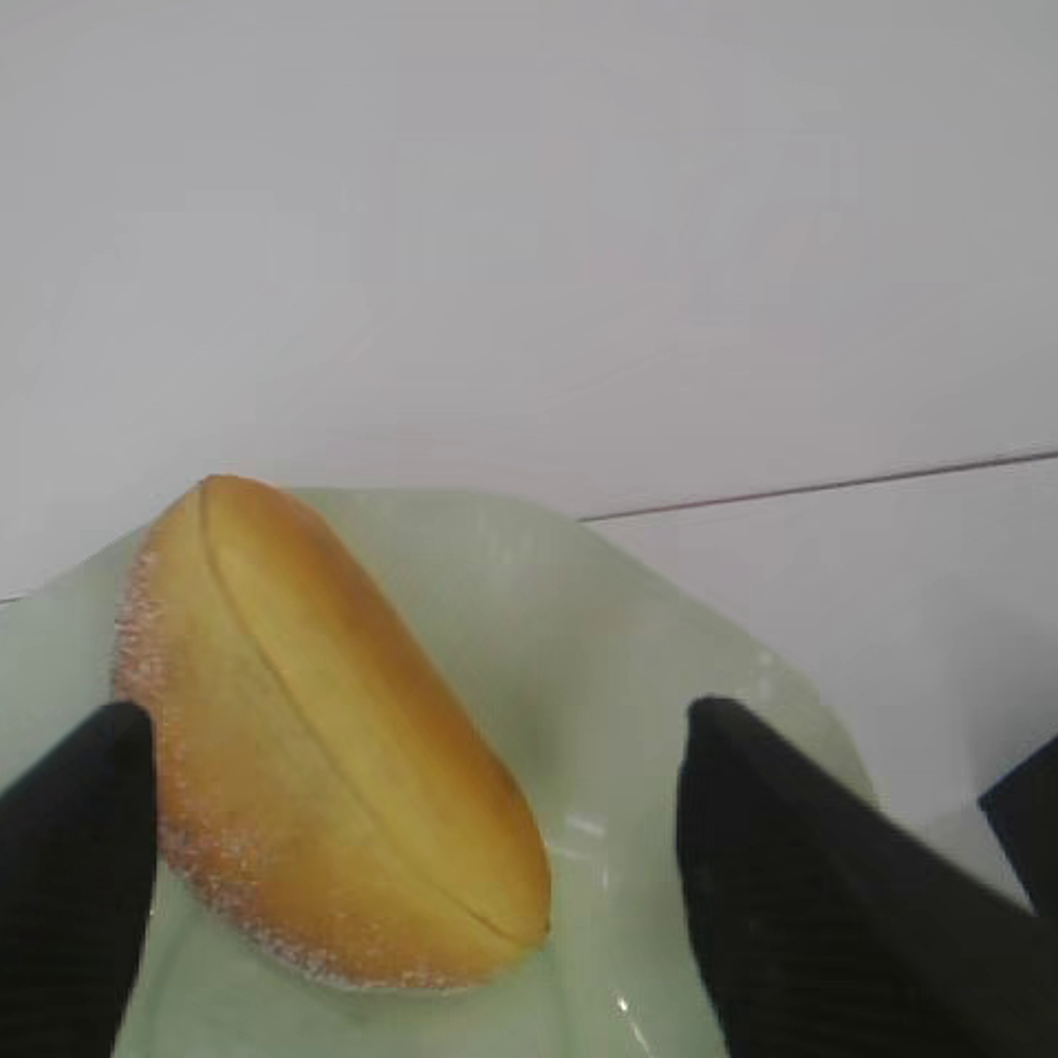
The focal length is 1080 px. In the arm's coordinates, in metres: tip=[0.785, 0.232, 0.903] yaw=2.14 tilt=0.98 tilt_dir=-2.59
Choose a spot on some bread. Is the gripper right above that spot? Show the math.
Bread: pixel (344, 816)
Spot straight below the gripper: (392, 986)
Offset right in the picture ≈ -0.010 m
Offset up in the picture ≈ 0.024 m
Picture right, in the arm's axes = (cos(yaw), sin(yaw)) = (cos(2.14), sin(2.14)) = (-0.539, 0.842)
Picture up, in the arm's axes = (-sin(yaw), cos(yaw)) = (-0.842, -0.539)
Move = offset right * picture right + offset up * picture up = -0.010 * (-0.539, 0.842) + 0.024 * (-0.842, -0.539) = (-0.015, -0.021) m
Goal = tip + move = (0.785, 0.232) + (-0.015, -0.021) = (0.770, 0.211) m
Length of the move = sqrt((-0.015)^2 + (-0.021)^2) = 0.026 m
Lined up (within 0.02 m)? 0.026 >= 0.02, so no
